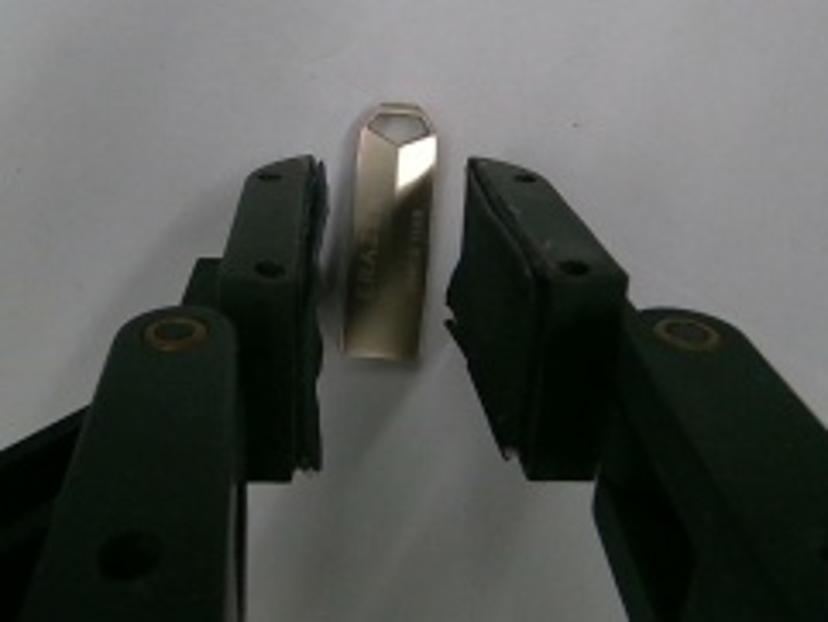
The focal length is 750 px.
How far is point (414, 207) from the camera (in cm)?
11.4
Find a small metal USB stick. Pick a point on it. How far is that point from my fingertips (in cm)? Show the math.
Where the fingertips would meet: at (411, 266), depth: about 11.2 cm
Small metal USB stick: at (389, 235), depth: about 11.3 cm
Ahead = object depth - fingertip depth = 11.3 - 11.2 = 0.1 cm
Right of the fingertips: about -0.3 cm
Down from the fingertips: about -0.5 cm
Distance = sqrt(ahead^2 + right^2 + down^2) = sqrt(0.1^2 + (-0.3)^2 + (-0.5)^2) = 0.6 cm
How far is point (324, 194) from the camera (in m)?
0.11
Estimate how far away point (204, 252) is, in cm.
11.5
